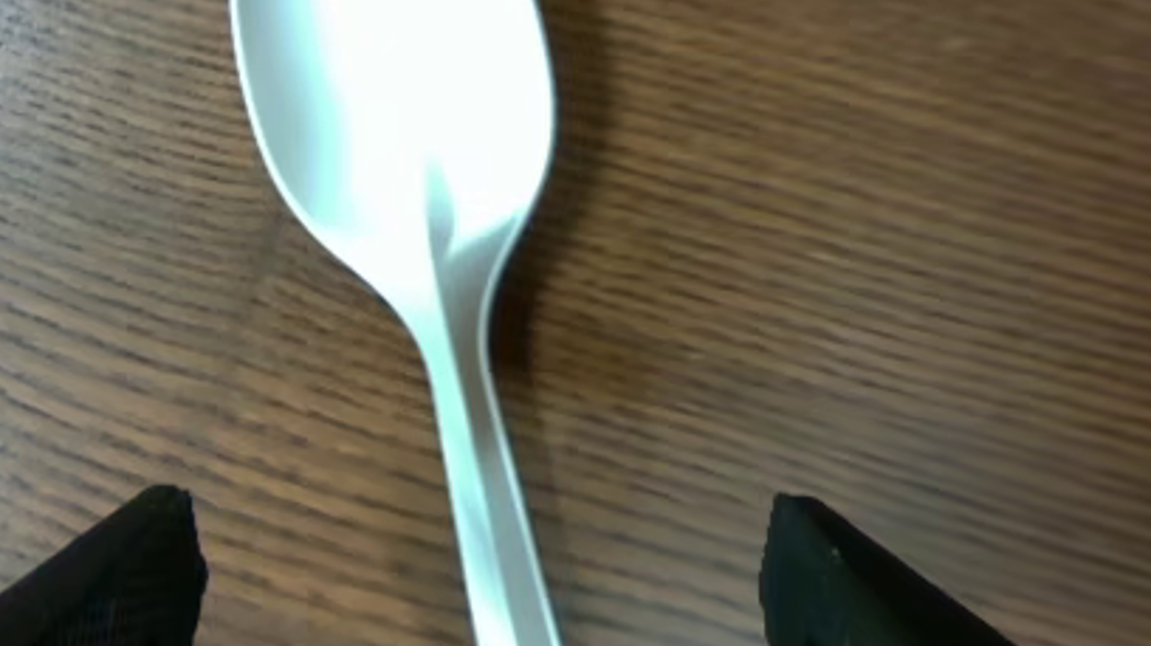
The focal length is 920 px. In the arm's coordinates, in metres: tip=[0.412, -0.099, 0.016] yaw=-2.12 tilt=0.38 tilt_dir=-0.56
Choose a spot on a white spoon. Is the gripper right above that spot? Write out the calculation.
White spoon: at (385, 9)
Spot straight below the gripper: (477, 457)
Error right in the picture ≈ -0.012 m
Error up in the picture ≈ 0.057 m
Picture right, in the arm's axes = (cos(yaw), sin(yaw)) = (cos(-2.12), sin(-2.12)) = (-0.522, -0.853)
Picture up, in the arm's axes = (-sin(yaw), cos(yaw)) = (0.853, -0.522)
Move = error right · picture right + error up · picture up = -0.012 · (-0.522, -0.853) + 0.057 · (0.853, -0.522) = (0.055, -0.020) m
Target = tip + move = (0.412, -0.099) + (0.055, -0.020) = (0.467, -0.119) m
Distance to move = √(0.055² + (-0.020)²) = 0.059 m
Lined up (within 0.02 m)? 0.059 ≥ 0.02, so no
